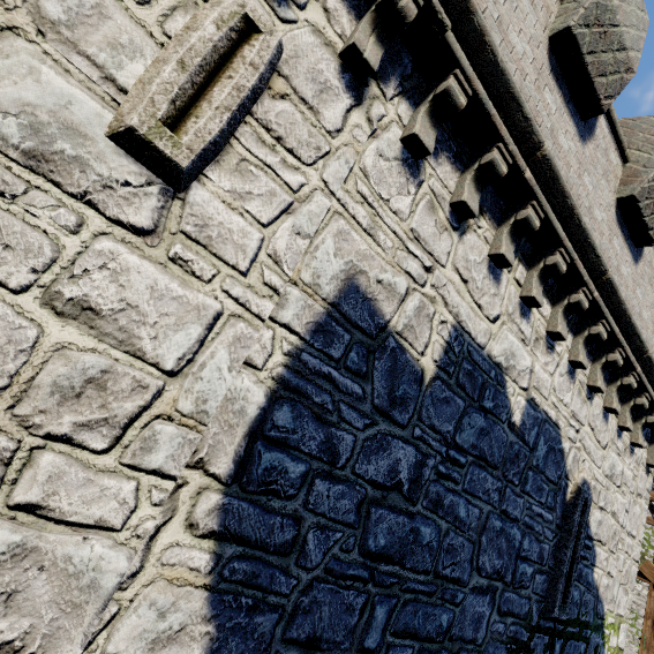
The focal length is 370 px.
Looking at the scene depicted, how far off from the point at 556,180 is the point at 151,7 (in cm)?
488

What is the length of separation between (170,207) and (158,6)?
132cm

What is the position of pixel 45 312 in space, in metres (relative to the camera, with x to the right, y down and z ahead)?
(-1.63, -0.09, 2.09)

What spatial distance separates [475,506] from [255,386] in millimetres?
3692

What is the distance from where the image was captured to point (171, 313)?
8.21ft

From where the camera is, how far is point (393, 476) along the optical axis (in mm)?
3975

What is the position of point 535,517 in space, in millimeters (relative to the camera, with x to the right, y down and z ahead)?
(3253, 2957, 5979)

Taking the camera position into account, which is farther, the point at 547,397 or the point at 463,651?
the point at 547,397

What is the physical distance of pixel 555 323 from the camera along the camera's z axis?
19.4ft

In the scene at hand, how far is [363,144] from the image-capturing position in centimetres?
347

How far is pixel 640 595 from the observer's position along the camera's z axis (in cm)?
3270

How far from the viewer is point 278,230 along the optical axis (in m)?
2.97

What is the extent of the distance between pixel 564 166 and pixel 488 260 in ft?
5.61

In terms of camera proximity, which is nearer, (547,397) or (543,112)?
(543,112)

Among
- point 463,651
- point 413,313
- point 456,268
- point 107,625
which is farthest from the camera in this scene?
point 463,651

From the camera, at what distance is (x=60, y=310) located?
6.99ft

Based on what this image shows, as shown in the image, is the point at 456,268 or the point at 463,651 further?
the point at 463,651

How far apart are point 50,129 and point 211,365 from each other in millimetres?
1727

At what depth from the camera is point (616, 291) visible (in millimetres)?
6277

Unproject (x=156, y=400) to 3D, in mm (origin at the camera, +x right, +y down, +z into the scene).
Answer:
(-1151, 491, 2477)

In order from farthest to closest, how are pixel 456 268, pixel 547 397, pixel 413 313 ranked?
pixel 547 397 → pixel 456 268 → pixel 413 313

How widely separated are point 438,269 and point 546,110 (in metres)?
2.59

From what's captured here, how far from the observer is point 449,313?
175 inches
